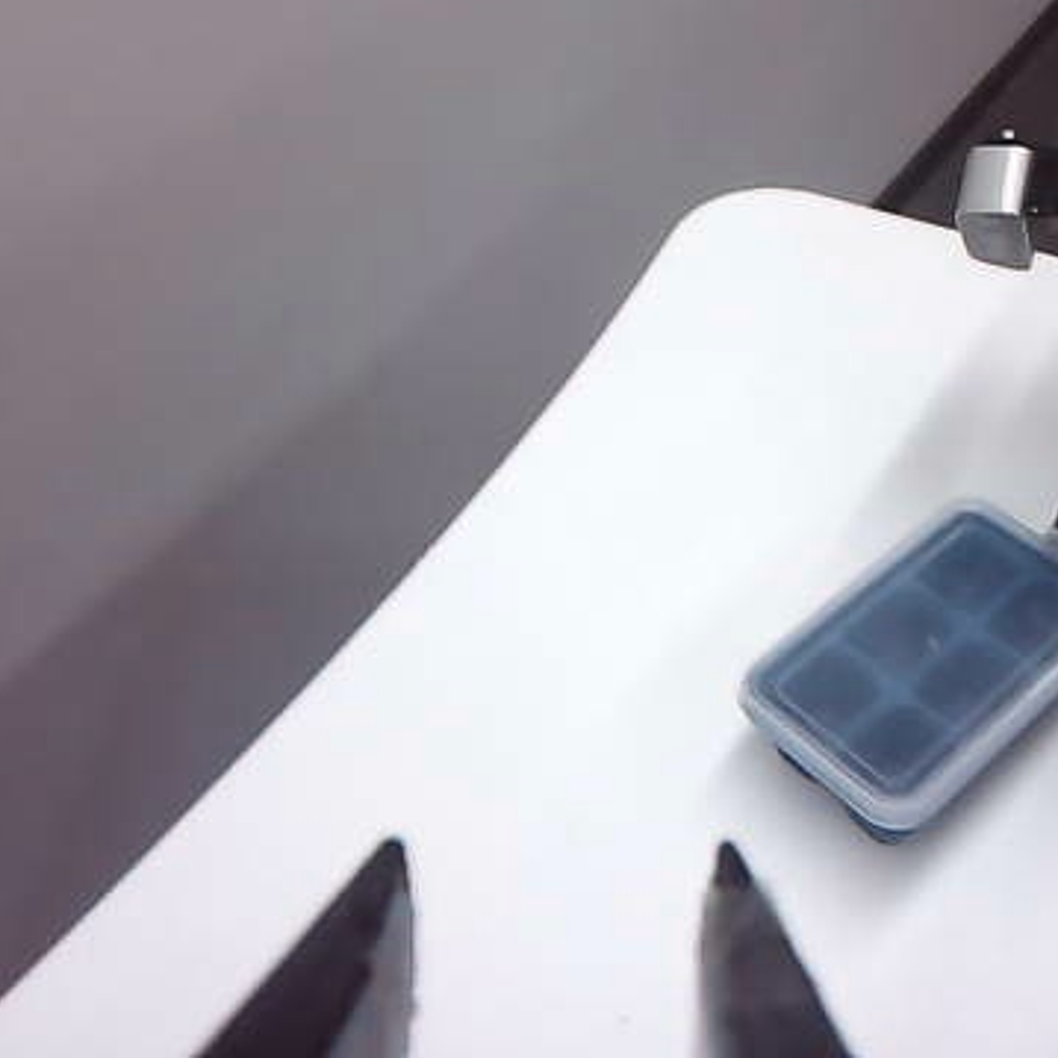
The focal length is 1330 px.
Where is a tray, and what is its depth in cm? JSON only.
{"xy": [932, 664], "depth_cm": 40.5}
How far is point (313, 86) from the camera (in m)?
0.850
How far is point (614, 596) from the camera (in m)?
0.474
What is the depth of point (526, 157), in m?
1.074
